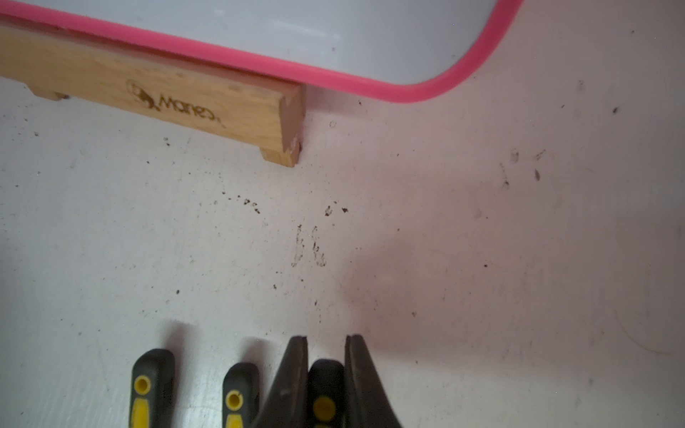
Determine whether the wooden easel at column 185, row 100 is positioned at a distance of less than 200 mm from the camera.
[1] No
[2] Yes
2
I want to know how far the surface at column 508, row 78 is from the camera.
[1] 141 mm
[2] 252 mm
1
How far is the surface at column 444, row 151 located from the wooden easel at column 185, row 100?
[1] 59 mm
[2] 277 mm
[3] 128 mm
3
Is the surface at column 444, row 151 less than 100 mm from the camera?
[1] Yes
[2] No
2
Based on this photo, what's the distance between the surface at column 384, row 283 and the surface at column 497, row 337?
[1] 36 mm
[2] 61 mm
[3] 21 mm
2
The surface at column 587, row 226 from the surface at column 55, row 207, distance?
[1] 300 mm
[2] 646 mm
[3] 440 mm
1
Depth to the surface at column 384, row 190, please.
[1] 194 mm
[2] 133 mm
2
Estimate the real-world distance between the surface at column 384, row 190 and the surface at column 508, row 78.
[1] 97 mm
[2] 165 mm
1
